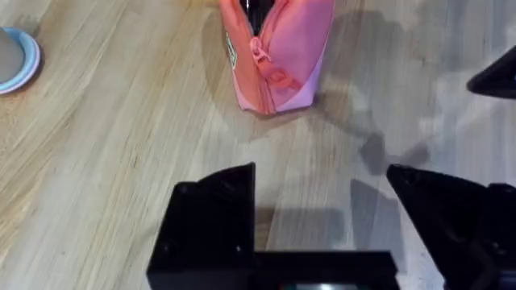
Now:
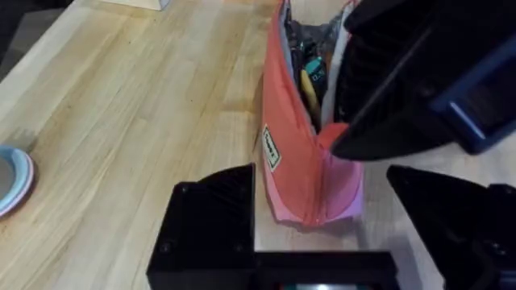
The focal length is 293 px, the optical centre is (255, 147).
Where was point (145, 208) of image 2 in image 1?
[135, 89]
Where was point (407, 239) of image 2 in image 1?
[351, 129]
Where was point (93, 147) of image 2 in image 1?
[90, 34]
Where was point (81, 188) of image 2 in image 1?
[81, 70]
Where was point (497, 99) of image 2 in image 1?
moved
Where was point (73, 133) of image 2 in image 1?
[71, 21]
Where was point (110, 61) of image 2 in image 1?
out of view
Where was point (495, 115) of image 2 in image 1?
moved
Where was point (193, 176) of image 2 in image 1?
[176, 65]
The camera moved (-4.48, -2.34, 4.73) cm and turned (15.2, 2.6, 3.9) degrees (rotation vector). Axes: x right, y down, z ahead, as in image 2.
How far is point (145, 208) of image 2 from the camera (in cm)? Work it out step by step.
In image 1: (135, 89)
Lens distortion: small
Corrected for the turn = (135, 89) rotated by (-15.2, -2.6, -3.9) degrees = (120, 176)
Parallax in y = 176 - 208 = -32 px
Pixels from centre = 176 - 147 = 29 px
Depth = (focal length * move down - pixels from centre * move ahead) / parallax = (293 * (-2.34) - 29 * 4.73) / (-32) = (-685.62 - 137.17) / (-32) = -822.79 / (-32) = 25.7 cm
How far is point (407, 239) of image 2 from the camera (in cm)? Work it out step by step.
In image 1: (351, 129)
Lens distortion: small
Corrected for the turn = (351, 129) rotated by (-15.2, -2.6, -3.9) degrees = (339, 201)
Parallax in x = 339 - 407 = -68 px
Pixels from centre = 339 - 255 = 84 px
Depth = (focal length * move right - pixels from centre * move ahead) / parallax = (293 * (-4.48) - 84 * 4.73) / (-68) = (-1312.64 - 397.32) / (-68) = -1709.96 / (-68) = 25.1 cm
